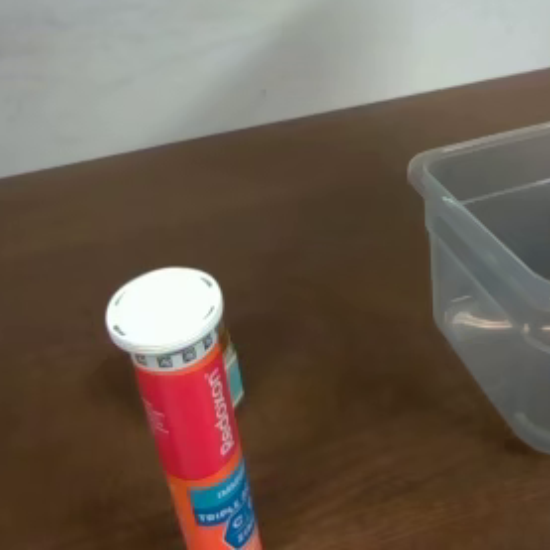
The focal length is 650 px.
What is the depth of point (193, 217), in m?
0.504
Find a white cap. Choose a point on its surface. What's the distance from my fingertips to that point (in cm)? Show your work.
Where the fingertips would meet: at (276, 422), depth: about 9.5 cm
White cap: at (165, 308), depth: about 18.3 cm
Ahead = object depth - fingertip depth = 18.3 - 9.5 = 8.8 cm
Right of the fingertips: about -3.2 cm
Down from the fingertips: about -0.1 cm
Total distance = sqrt(ahead^2 + right^2 + down^2) = sqrt(8.8^2 + (-3.2)^2 + (-0.1)^2) = 9.4 cm
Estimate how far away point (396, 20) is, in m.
0.634
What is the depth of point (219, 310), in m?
0.184
